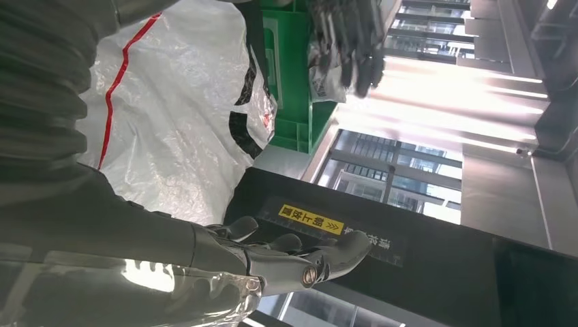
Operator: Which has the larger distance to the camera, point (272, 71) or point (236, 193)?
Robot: Point (272, 71)
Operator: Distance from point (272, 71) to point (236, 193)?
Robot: 0.244 m
